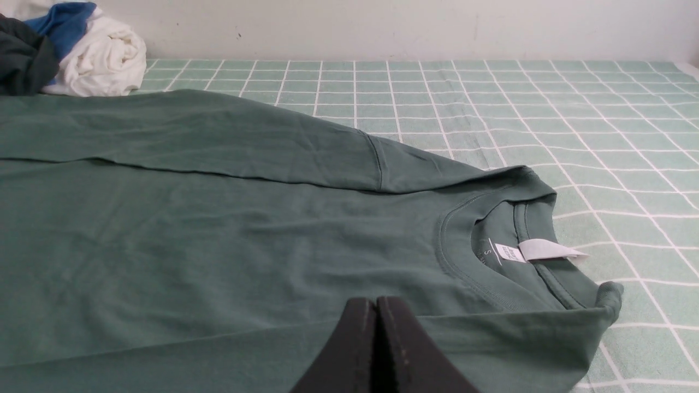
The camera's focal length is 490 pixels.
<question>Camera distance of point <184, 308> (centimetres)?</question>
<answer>31.9 centimetres.</answer>
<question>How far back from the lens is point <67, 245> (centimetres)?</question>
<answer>36.8 centimetres.</answer>
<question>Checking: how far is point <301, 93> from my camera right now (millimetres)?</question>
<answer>629 millimetres.</answer>
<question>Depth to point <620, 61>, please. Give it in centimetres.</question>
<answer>74.7 centimetres.</answer>
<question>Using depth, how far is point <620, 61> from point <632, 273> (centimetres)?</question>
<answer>51.4 centimetres.</answer>
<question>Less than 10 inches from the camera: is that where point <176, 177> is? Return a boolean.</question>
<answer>False</answer>
